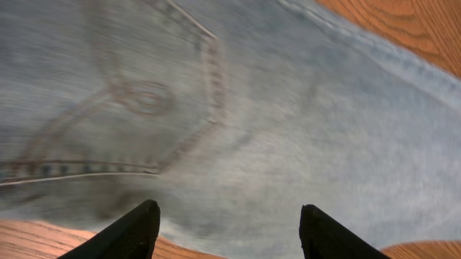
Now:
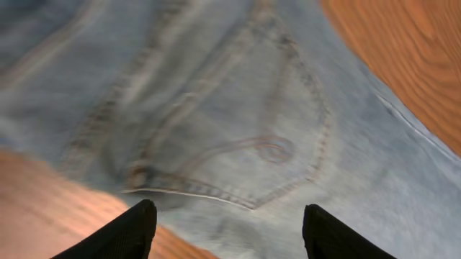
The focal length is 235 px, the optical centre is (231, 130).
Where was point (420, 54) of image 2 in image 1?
out of view
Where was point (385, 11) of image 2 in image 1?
out of view
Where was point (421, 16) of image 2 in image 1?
out of view
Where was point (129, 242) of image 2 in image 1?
on the gripper
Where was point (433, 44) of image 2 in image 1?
out of view
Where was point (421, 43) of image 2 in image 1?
out of view
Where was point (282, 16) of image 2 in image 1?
out of view
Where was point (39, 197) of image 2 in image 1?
out of view
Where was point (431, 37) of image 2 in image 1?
out of view
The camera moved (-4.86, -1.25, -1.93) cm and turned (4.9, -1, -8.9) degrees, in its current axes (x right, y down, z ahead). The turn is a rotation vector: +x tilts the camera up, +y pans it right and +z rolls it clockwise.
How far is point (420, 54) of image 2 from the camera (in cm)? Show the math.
Match in image 1: out of view, so can't triangulate
Depth ≈ 24.0 cm
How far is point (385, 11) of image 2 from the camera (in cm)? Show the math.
Match in image 1: out of view, so can't triangulate
Depth ≈ 21.9 cm
